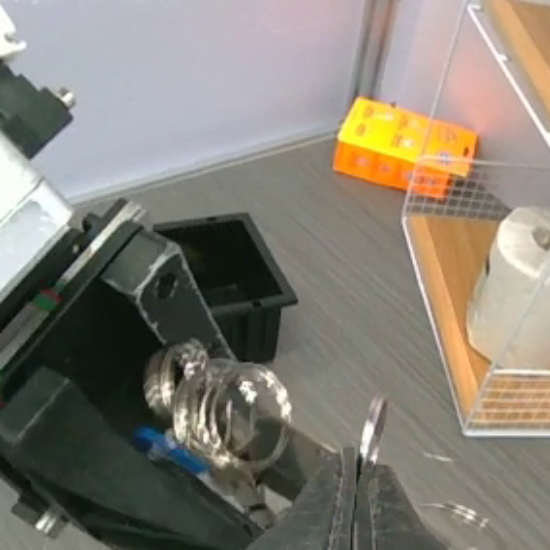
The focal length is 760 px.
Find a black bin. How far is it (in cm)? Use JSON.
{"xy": [246, 275], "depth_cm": 67.6}
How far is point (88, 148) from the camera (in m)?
0.806
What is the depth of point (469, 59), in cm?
87.6
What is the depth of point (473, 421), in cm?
64.7
